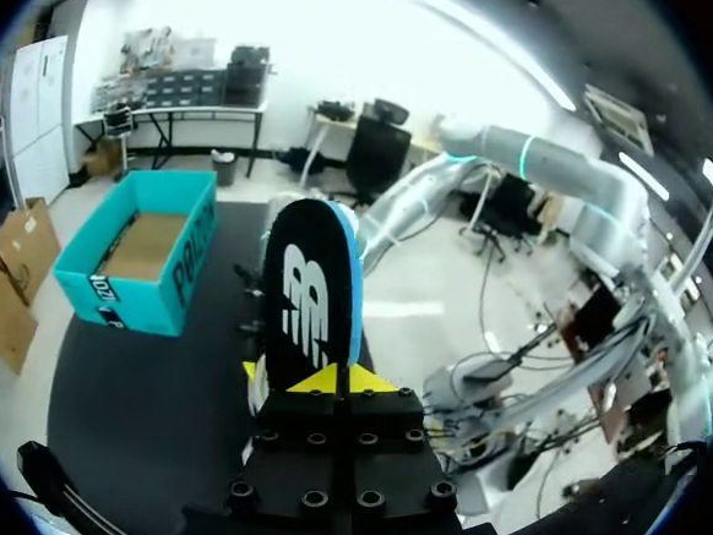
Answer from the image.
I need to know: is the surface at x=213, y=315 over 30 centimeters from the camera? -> Yep
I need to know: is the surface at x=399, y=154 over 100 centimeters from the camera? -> Yep
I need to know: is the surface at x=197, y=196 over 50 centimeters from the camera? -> Yep
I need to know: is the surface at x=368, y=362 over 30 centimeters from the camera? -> Yep
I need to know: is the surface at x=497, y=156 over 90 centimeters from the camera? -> Nope
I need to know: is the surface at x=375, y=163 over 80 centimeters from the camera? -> Yep
